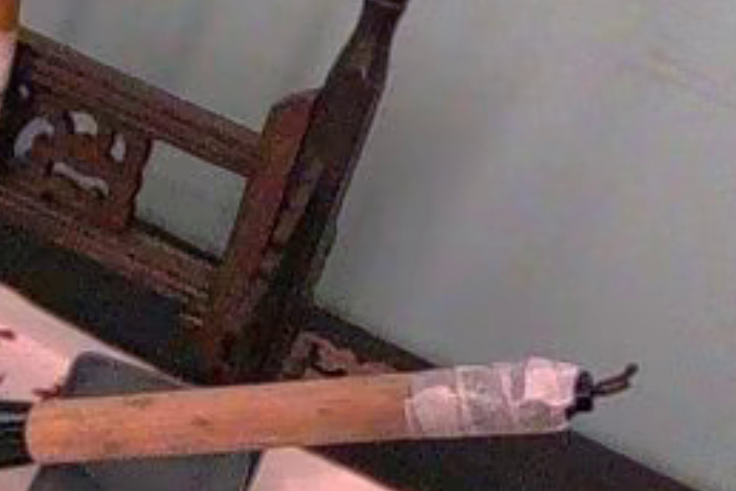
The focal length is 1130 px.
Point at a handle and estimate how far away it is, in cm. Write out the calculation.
Position in the image: (503, 398)
Edge pixels: (25, 428), (586, 393)
Span in pixels = sqrt((586 - 25)**2 + (428 - 393)**2) = 562 px
Real span ~ 11.6 cm
Distance from the camera = focal length * real span / span in pixels = 1130 * 11.6 / 562 = 23.3 cm
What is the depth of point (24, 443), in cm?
23.3
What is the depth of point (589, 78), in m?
0.403
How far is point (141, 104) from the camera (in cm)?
31.8
